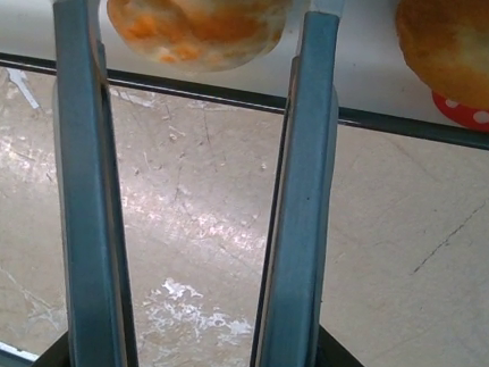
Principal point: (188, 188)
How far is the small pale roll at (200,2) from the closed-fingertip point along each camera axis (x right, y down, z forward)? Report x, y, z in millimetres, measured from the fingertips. 2, -88, 37
